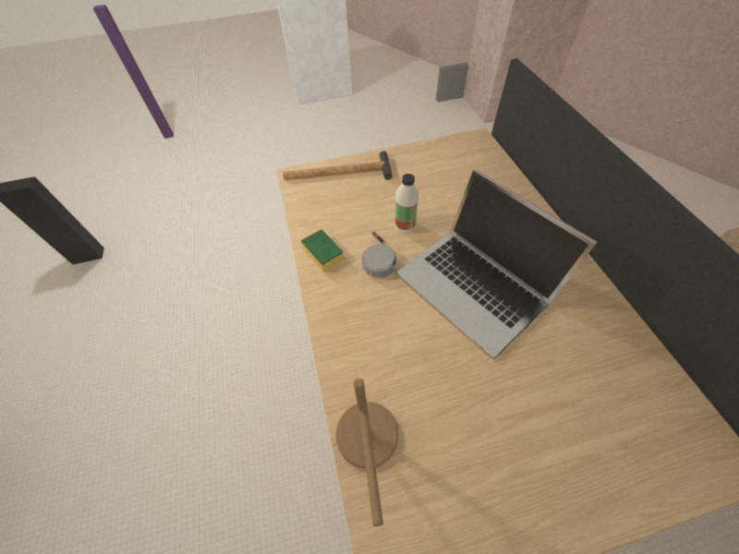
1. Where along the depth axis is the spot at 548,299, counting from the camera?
33 in from the camera.
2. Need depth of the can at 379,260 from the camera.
35 in, roughly.
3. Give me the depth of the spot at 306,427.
The spot at 306,427 sits about 62 in away.
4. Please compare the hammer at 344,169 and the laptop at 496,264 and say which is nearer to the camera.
The nearer one is the laptop.
